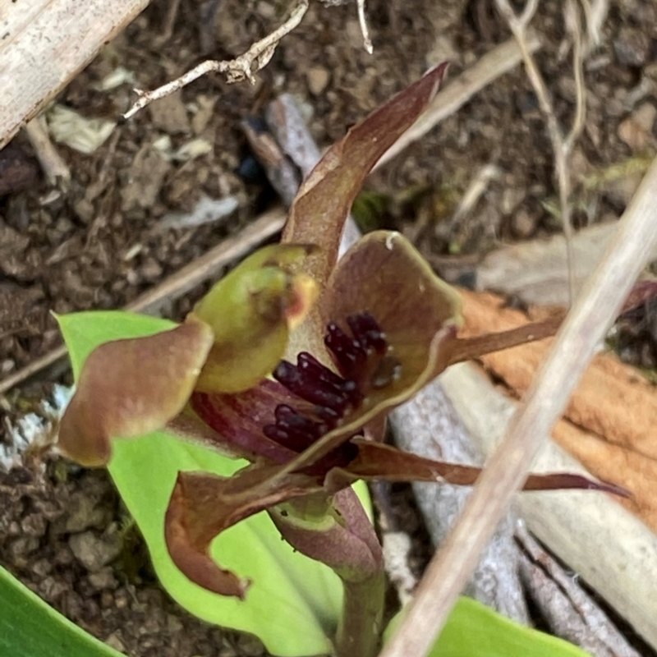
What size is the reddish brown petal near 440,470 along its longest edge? about 0.6 inches
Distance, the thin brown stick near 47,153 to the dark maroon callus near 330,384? about 1.8 inches
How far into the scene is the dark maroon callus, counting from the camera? about 3.3 inches
